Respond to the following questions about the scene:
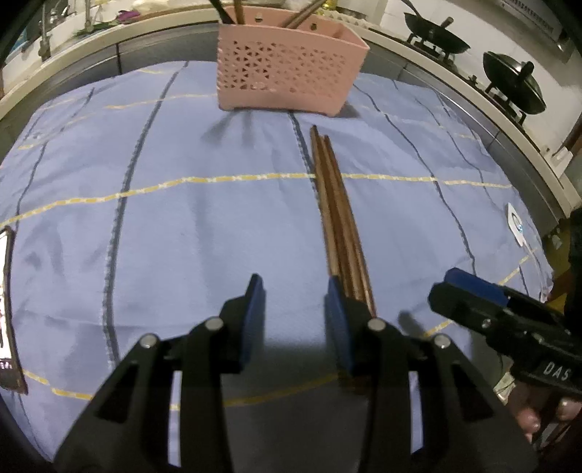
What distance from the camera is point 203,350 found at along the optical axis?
61 mm

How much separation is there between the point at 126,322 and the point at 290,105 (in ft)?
0.848

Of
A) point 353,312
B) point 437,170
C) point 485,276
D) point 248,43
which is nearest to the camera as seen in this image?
point 353,312

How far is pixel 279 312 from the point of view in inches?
5.11

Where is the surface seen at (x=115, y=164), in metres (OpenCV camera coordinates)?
(-0.163, -0.060, 0.148)

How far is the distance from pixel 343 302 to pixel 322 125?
0.686 ft

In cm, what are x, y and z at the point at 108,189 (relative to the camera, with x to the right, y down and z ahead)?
(-15.4, -3.4, 13.6)

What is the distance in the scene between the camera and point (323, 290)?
144mm

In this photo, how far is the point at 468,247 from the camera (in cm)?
19.5

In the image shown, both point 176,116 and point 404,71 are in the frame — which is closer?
point 176,116

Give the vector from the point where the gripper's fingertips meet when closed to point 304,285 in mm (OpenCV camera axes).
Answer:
(6, 1, 12)

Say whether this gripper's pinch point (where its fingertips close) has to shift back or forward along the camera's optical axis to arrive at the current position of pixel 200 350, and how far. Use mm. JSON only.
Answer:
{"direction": "back", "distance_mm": 70}

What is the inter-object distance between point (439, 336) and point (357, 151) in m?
0.204

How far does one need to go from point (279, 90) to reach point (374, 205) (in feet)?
0.519

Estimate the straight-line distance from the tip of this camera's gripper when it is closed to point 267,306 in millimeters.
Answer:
20

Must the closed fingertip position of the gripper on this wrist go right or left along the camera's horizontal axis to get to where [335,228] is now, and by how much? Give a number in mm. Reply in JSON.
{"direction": "right", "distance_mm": 30}

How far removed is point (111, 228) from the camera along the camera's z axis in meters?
0.123

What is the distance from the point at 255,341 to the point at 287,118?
8.62 inches

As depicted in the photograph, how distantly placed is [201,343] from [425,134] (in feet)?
1.291

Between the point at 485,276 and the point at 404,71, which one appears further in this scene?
the point at 404,71

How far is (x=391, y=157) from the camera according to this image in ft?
0.775

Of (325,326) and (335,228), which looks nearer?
(325,326)

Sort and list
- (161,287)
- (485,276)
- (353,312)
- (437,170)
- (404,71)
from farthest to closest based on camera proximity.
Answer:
(404,71), (437,170), (485,276), (161,287), (353,312)

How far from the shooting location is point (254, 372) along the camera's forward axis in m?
0.108

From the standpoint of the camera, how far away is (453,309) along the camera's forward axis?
0.301 feet

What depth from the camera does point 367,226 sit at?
0.178m

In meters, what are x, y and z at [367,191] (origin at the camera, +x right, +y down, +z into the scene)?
(0.067, -0.036, 0.198)
